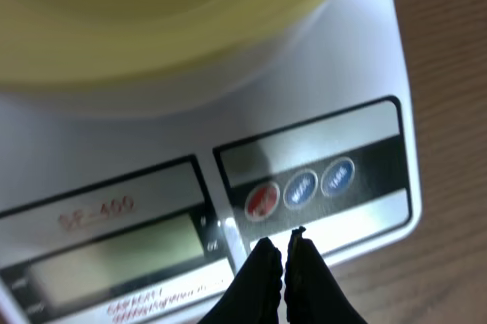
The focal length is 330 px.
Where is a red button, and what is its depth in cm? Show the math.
Pixel: (262, 200)
Edges: (246, 201), (278, 201)
Size in pixels = 278 - 246 = 32 px
Real size ~ 1.1 cm
Depth = focal length * real size / size in pixels = 330 * 1.1 / 32 = 11.3 cm
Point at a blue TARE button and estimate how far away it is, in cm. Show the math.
Pixel: (338, 175)
Edges: (322, 192), (353, 162)
Size in pixels = sqrt((353 - 322)**2 + (192 - 162)**2) = 43 px
Real size ~ 1.6 cm
Depth = focal length * real size / size in pixels = 330 * 1.6 / 43 = 12.3 cm
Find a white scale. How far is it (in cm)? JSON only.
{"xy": [122, 209], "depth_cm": 10.2}
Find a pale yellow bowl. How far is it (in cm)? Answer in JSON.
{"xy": [174, 25], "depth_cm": 9.6}
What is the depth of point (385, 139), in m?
0.119
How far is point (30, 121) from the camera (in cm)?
9.0
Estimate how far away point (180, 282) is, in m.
0.114
